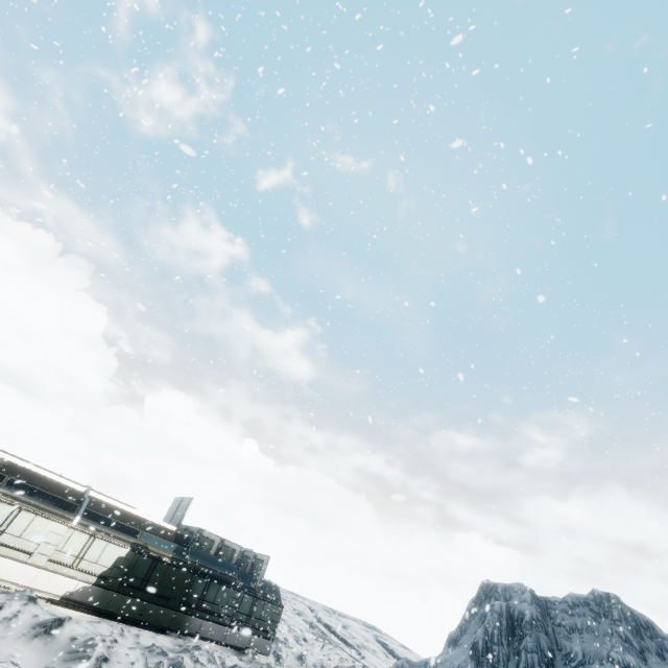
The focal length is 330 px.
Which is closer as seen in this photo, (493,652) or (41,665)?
(41,665)

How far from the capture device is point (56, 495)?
57.4 feet

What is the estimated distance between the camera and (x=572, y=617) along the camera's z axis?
1078 inches

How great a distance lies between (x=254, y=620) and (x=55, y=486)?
47.1ft

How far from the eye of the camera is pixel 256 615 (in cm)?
2122

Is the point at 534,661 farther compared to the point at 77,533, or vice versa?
the point at 534,661

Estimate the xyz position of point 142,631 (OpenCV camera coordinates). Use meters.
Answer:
(-9.63, 14.99, 16.80)

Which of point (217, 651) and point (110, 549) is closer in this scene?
point (110, 549)

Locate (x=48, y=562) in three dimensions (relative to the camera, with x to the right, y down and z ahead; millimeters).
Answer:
(-13441, 10738, 15727)

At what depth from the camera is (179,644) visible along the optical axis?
1736 centimetres

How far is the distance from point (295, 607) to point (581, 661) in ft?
98.4

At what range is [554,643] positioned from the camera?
85.0 feet

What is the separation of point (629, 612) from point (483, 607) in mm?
11364

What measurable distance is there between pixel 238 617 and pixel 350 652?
71.7 feet

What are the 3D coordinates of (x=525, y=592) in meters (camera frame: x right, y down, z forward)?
(16.87, 22.76, 29.42)

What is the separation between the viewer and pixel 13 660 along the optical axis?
10.7 meters

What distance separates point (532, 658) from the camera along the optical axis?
24.8 metres

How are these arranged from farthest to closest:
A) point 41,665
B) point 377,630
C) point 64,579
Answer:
point 377,630 → point 64,579 → point 41,665

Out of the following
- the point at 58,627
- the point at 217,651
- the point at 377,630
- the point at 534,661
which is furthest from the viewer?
the point at 377,630

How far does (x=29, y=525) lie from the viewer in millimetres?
15680

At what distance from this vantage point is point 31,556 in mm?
15422

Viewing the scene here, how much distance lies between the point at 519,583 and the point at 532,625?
5687 mm

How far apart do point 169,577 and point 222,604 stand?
3.91 metres
